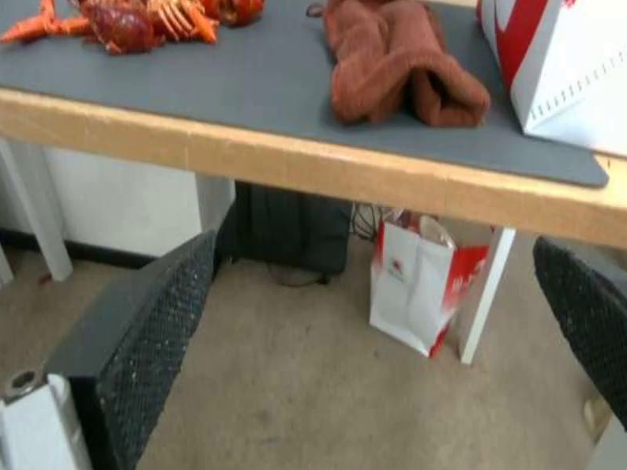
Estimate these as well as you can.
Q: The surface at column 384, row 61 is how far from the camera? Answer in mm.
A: 239 mm
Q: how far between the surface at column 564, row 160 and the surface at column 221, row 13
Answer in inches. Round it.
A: 13 in
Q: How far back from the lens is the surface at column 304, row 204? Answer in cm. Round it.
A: 135 cm
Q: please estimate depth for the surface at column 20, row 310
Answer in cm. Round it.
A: 116 cm
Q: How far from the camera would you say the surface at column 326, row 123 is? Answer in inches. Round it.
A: 10 in
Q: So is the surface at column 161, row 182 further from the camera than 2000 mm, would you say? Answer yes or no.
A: No
